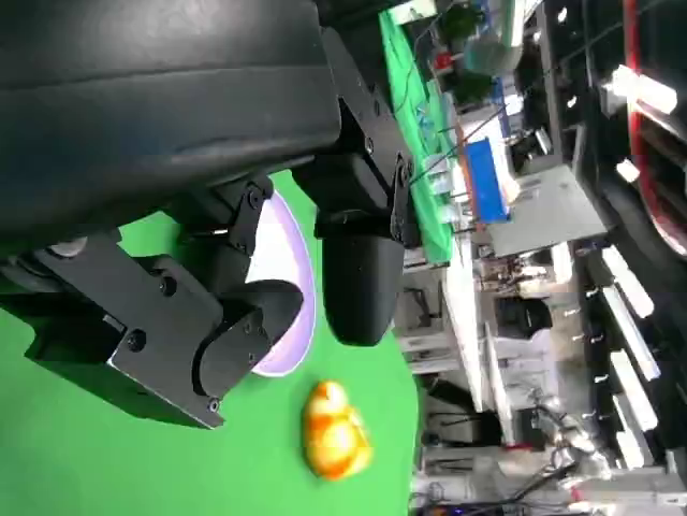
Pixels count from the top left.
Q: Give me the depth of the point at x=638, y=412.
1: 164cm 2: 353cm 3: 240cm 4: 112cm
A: 2
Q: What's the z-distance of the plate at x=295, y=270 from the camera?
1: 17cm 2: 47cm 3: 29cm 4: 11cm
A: 2
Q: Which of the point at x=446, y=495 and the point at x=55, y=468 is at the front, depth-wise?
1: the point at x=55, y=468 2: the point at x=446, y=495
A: 1
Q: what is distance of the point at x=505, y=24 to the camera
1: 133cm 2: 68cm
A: 1
